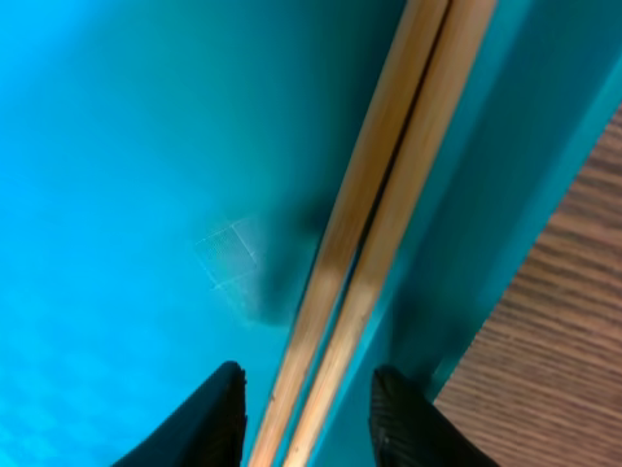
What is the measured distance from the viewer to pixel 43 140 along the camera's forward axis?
94 mm

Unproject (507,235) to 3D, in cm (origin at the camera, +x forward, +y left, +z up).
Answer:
(8.2, -3.8, 0.0)

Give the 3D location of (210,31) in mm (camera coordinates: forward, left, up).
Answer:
(78, 19, 38)

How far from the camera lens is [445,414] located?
0.118 meters

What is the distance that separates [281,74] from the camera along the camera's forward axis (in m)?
0.080

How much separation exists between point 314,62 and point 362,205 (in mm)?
29

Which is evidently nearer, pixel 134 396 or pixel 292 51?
pixel 292 51

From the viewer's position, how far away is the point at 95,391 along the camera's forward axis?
13.3 cm

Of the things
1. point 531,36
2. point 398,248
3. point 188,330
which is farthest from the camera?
point 188,330

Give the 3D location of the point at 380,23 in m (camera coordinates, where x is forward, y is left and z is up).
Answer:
(0.075, -0.012, 0.037)

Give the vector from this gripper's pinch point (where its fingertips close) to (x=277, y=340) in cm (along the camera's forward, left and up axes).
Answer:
(1.5, 0.7, 0.6)

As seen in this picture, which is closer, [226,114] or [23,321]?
[226,114]

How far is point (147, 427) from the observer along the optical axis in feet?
0.449

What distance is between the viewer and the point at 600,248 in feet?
0.295

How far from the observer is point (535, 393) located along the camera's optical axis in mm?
110

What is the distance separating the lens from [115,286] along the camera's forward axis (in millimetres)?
110

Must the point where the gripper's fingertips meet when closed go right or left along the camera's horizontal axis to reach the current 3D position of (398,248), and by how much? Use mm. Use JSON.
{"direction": "right", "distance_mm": 20}

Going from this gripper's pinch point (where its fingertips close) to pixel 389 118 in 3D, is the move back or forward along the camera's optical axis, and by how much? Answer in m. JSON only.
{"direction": "back", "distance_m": 0.018}

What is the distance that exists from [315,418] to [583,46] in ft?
0.335

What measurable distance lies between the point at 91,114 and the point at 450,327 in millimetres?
90

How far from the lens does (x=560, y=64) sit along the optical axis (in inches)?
2.76

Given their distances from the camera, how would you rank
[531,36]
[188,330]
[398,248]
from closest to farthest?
1. [531,36]
2. [398,248]
3. [188,330]

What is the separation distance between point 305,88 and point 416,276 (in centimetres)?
4.7

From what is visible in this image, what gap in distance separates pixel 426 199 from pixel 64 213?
86 mm

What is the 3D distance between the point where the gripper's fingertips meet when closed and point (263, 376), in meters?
0.026

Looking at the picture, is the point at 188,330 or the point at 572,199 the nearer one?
the point at 572,199
